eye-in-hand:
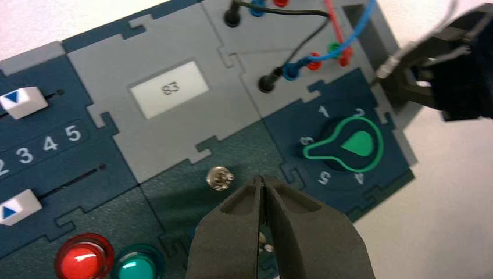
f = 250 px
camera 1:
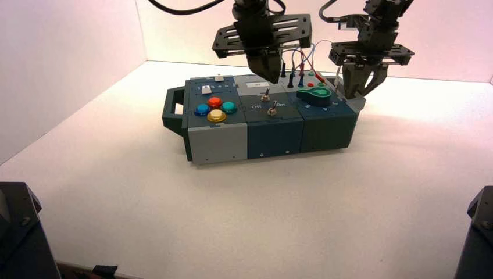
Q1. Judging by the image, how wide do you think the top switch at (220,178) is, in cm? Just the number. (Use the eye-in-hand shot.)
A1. 1.9

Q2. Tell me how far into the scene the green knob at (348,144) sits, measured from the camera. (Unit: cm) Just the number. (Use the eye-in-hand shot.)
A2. 18.3

